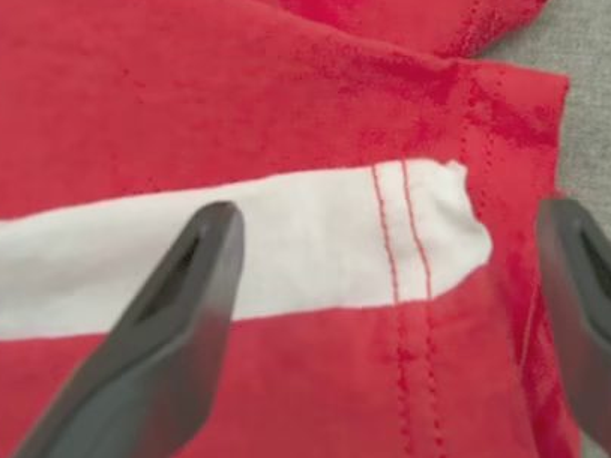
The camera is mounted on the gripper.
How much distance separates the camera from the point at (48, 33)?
Approximately 13.0 cm.
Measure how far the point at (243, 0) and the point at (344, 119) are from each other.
2.8 cm
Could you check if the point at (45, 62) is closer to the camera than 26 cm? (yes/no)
Yes
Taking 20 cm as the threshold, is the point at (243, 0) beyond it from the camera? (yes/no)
No
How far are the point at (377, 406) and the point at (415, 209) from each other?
About 3.1 cm apart.
